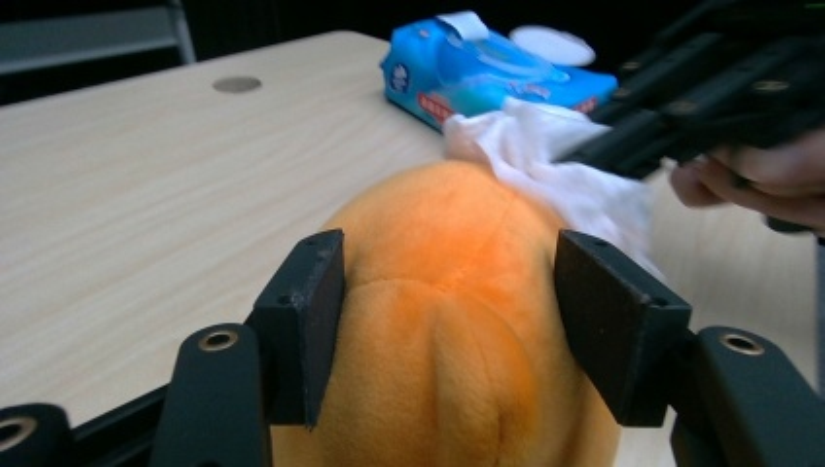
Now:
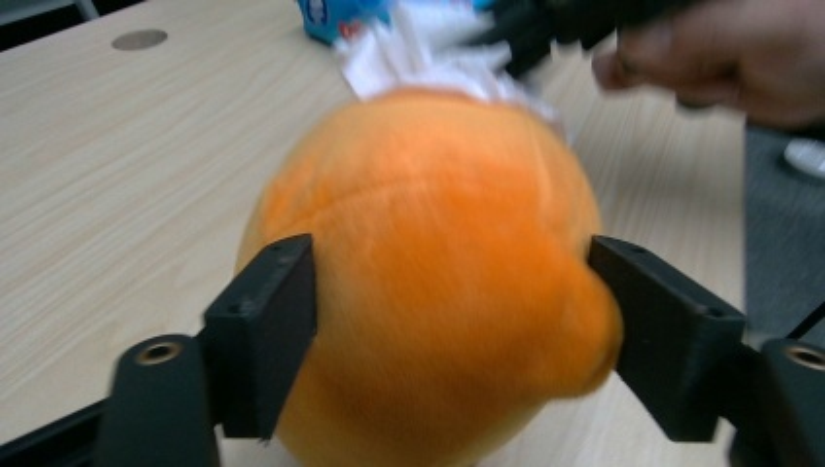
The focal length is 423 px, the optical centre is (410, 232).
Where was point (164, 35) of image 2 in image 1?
[258, 83]
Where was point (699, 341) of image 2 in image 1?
on the gripper
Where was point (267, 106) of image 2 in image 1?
[342, 158]
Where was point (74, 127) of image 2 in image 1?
[170, 152]
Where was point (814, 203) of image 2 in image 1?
out of view
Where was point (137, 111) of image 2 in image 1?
[225, 146]
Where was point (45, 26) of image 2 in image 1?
[148, 57]
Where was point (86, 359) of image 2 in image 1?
[146, 372]
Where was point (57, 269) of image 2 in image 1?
[134, 280]
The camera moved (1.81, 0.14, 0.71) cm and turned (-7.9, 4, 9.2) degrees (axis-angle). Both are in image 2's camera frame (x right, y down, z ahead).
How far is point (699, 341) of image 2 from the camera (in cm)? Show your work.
Match in image 1: it moves with the camera, so can't triangulate
Estimated depth ≈ 6.7 cm
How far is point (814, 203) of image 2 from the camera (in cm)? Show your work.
Match in image 1: out of view, so can't triangulate
Estimated depth ≈ 114.5 cm
